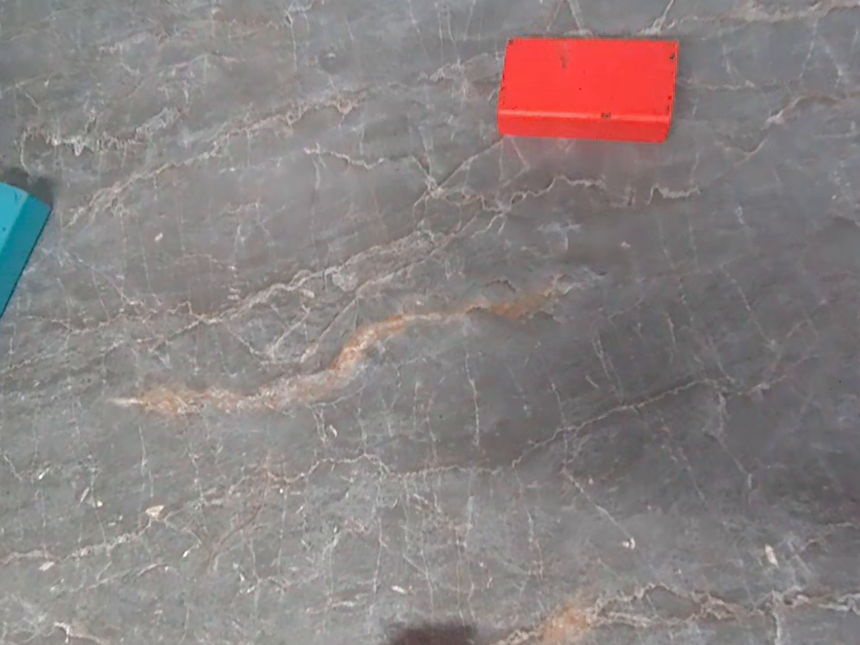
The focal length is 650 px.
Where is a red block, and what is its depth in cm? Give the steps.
Location: (581, 88)
Edge pixels: (501, 86), (674, 92)
Apparent size = sqrt((674 - 501)**2 + (92 - 86)**2) = 173 px
True size ~ 6.0 cm
Distance from the camera = focal length * true size / apparent size = 650 * 6.0 / 173 = 22.5 cm
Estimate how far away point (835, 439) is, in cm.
20.2
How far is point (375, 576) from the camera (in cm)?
22.2
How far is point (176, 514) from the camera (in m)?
0.242
